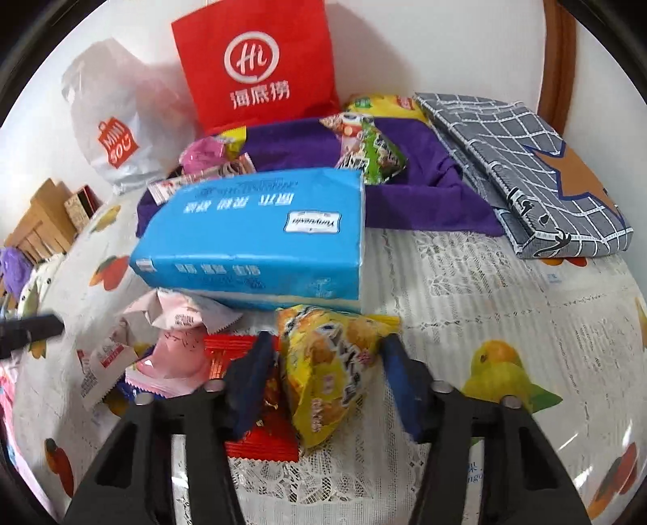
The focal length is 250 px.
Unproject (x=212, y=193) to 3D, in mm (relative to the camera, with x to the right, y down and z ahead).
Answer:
(-80, -56, 152)

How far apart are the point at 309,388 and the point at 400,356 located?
3.7 cm

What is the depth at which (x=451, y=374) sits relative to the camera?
0.121m

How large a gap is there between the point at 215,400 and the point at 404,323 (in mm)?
115

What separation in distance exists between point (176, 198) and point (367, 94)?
14.83 inches

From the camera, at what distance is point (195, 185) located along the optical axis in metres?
0.168

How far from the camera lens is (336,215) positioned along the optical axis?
12.4 centimetres

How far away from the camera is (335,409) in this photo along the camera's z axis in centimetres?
9.3

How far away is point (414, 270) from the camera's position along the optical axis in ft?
0.557

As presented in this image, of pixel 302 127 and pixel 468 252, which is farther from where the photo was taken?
pixel 302 127

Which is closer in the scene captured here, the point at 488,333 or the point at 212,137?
the point at 488,333

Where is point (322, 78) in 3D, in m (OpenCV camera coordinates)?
(-0.009, -0.273, 0.266)

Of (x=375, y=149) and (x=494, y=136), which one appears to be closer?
(x=375, y=149)

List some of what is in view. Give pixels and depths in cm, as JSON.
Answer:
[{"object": "yellow snack packet", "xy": [328, 396], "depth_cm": 9.1}, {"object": "folded grey checked cloth", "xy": [526, 170], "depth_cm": 21.3}, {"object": "purple cloth", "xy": [429, 190], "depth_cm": 17.1}, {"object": "red packet", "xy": [259, 444], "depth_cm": 9.4}, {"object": "blue tissue pack", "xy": [259, 238], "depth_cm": 12.1}]

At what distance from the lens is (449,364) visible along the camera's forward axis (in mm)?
125

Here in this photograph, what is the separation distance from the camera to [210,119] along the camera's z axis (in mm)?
317

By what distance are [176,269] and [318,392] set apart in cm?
10.7

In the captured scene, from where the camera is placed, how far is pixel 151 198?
229 mm
